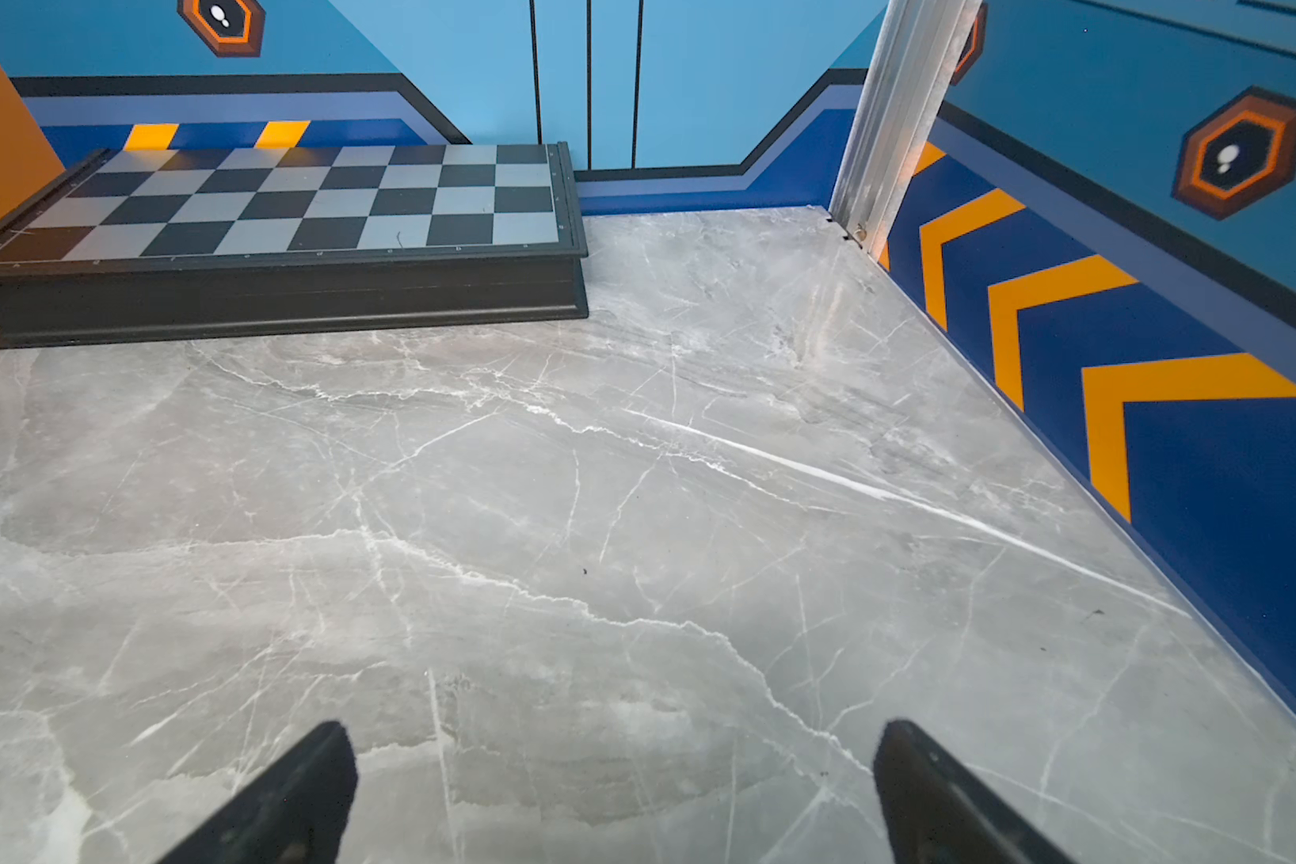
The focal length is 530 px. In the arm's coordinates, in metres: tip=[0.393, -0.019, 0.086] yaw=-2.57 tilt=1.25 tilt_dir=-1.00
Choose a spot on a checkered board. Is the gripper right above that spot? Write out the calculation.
Checkered board: at (248, 202)
Where the gripper would land: (610, 846)
Error right in the image: about -0.220 m
Error up in the image: about 0.282 m
Image right, in the arm's axes = (cos(yaw), sin(yaw)) = (cos(-2.57), sin(-2.57)) = (-0.841, -0.541)
Image up, in the arm's axes = (-sin(yaw), cos(yaw)) = (0.541, -0.841)
Move = error right * image right + error up * image up = -0.220 * (-0.841, -0.541) + 0.282 * (0.541, -0.841) = (0.338, -0.118) m
Target = tip + move = (0.393, -0.019) + (0.338, -0.118) = (0.731, -0.137) m
Length of the move = sqrt(0.338^2 + (-0.118)^2) = 0.358 m
Lined up (within 0.02 m)? 0.358 >= 0.02, so no
